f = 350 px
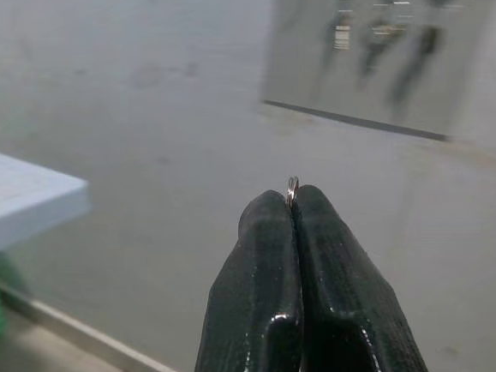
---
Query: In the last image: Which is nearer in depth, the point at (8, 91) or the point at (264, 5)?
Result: point at (264, 5)
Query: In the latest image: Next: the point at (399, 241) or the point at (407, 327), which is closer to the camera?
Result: point at (407, 327)
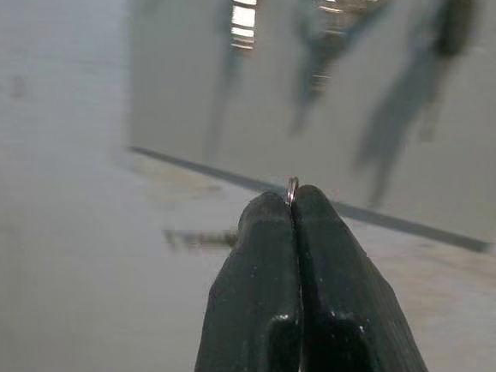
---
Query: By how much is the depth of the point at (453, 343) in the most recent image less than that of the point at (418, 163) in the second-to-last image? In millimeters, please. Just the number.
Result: 304
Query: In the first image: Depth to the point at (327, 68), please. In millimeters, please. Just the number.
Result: 557
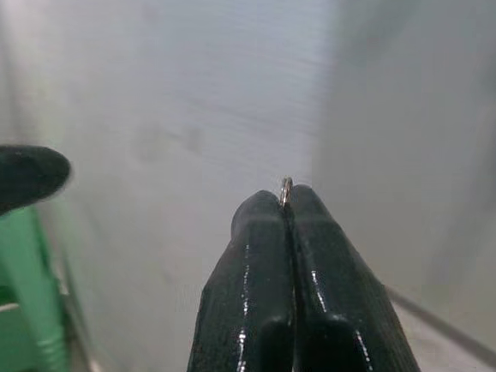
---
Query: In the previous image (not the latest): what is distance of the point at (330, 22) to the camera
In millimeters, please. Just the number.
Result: 201
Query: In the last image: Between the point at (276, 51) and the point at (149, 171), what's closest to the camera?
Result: point at (276, 51)
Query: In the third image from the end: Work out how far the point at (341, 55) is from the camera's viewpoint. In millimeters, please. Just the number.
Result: 540
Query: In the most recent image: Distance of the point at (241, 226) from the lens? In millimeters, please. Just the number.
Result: 75
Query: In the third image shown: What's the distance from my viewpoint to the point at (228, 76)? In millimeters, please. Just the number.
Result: 198
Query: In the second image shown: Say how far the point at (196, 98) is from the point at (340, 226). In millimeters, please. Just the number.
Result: 204
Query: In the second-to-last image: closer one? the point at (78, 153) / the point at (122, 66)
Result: point at (122, 66)
